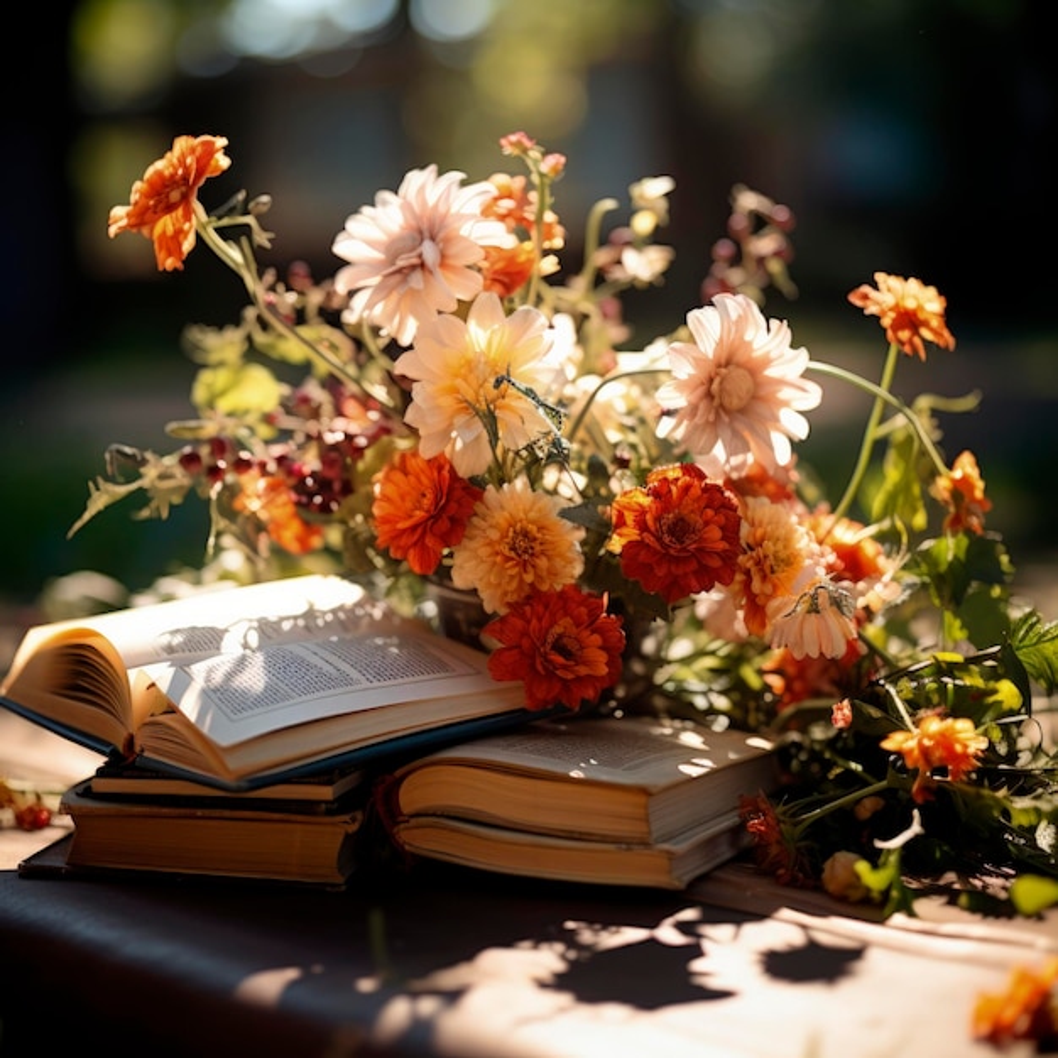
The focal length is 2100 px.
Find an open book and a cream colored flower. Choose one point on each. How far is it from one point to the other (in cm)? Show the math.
Open book: at (590, 778), depth ≈ 94.1 cm
Cream colored flower: at (479, 382), depth ≈ 98.8 cm
Offset in the image plane ≈ 18.8 cm
Depth offset = 98.8 − 94.1 = 4.7 cm
Distance = √(offset in the image plane² + depth offset²) = √(18.8² + 4.7²) = 19.4 cm
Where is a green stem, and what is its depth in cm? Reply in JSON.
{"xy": [261, 303], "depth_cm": 107.3}
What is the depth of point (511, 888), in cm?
96.2
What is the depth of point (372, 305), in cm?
102.3
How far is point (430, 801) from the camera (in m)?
0.969
